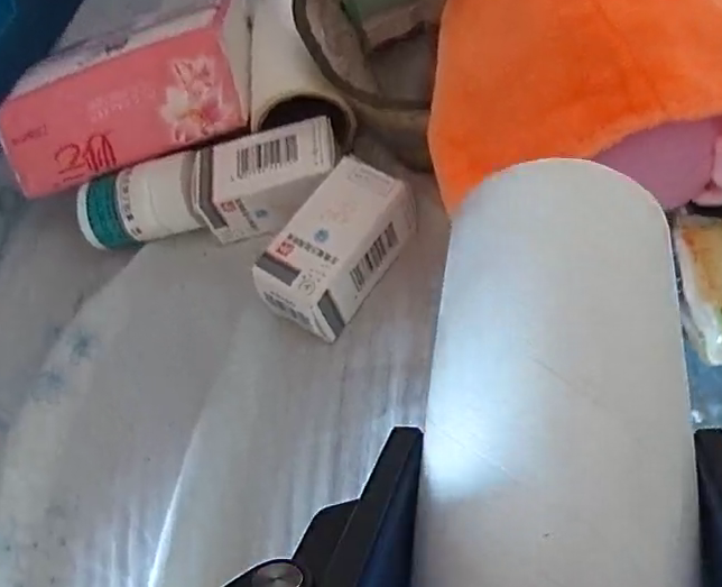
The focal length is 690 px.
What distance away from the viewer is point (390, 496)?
99mm

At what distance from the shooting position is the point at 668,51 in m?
0.166

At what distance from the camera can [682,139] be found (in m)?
0.176

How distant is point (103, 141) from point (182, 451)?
130 millimetres

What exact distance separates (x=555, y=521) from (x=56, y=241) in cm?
29.8

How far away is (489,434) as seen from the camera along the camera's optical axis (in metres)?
0.100

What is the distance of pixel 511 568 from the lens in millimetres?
86

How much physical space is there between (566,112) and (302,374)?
0.446 feet

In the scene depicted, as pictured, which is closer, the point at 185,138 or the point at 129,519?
the point at 129,519

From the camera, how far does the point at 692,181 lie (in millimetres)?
191

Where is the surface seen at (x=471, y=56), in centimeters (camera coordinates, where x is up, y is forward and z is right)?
(7.1, 19.7, 3.1)

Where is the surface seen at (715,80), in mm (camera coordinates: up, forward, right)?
(59, 165, 95)

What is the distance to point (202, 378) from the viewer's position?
0.266 m

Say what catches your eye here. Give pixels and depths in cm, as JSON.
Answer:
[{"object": "bench", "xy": [126, 453], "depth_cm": 25.9}, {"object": "white tube", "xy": [557, 453], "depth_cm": 9.3}, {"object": "orange dress", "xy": [574, 27], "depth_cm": 17.5}]

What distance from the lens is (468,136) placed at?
0.196 metres

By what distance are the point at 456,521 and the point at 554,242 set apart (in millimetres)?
54

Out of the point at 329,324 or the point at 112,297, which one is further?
the point at 112,297

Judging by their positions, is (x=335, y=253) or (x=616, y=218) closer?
(x=616, y=218)
